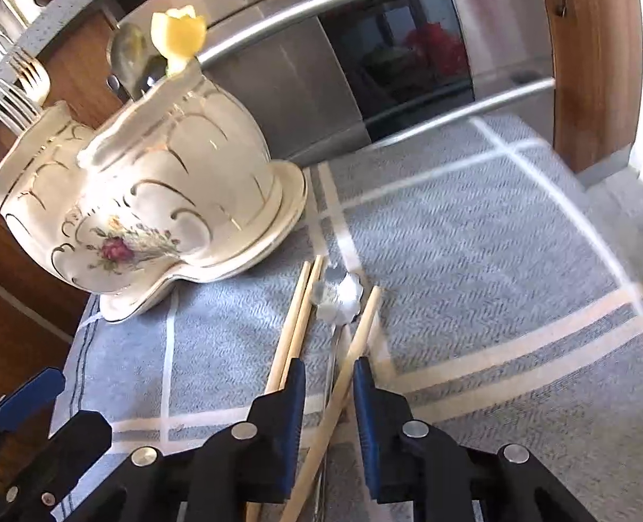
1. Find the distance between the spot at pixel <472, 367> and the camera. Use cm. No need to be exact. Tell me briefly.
That's 11 cm.
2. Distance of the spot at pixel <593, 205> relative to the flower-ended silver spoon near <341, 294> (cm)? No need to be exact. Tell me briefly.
Straight line: 15 cm.
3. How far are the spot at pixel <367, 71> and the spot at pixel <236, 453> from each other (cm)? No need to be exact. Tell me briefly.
Straight line: 44 cm.
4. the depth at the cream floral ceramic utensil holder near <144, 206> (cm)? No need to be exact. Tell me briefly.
Maybe 13 cm.
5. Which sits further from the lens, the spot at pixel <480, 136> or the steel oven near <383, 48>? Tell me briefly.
That's the steel oven near <383, 48>.
